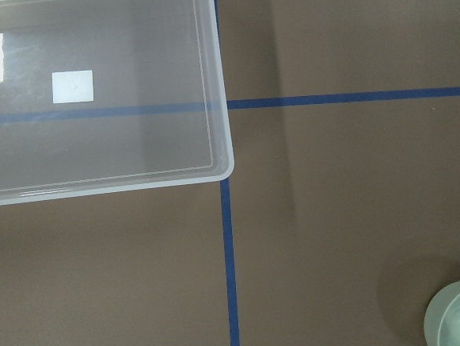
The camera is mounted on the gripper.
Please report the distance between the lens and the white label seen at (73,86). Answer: 16.2 in.
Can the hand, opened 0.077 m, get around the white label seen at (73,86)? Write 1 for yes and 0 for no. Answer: 1
